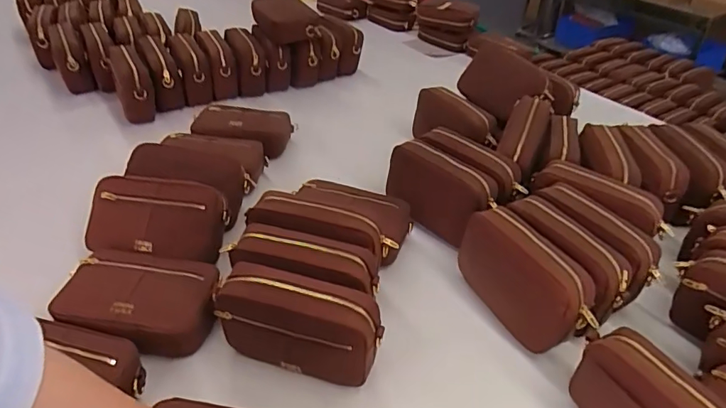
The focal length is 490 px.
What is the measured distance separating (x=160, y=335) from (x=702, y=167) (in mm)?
873

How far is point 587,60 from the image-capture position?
5.708 feet

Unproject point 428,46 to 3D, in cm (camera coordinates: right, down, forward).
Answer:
(19.9, -47.5, 146.9)

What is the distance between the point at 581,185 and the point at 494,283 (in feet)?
0.71

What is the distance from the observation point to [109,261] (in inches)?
25.54

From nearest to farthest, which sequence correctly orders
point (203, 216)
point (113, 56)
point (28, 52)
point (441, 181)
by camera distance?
point (203, 216) → point (441, 181) → point (113, 56) → point (28, 52)

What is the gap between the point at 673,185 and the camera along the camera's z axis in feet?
2.58

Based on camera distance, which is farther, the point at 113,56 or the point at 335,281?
the point at 113,56

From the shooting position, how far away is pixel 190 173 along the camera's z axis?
2.609 ft

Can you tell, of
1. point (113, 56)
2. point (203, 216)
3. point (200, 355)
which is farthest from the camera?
point (113, 56)

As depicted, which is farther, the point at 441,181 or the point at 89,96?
the point at 89,96

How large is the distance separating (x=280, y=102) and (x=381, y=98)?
11.46 inches

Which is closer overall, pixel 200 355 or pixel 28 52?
pixel 200 355

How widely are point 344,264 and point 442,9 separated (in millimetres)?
1109

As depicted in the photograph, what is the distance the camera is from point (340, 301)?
0.55 meters

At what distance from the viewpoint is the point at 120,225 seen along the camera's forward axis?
0.70 metres

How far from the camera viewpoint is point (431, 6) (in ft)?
4.83

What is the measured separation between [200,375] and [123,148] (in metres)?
0.61

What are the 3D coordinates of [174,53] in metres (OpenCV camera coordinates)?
(-0.415, -0.331, 1.070)

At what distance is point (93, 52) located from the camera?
108.0cm

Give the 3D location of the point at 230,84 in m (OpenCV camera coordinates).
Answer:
(-0.319, -0.288, 1.170)

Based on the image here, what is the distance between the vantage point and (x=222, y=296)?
0.56 m

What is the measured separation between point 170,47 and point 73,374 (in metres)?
0.96
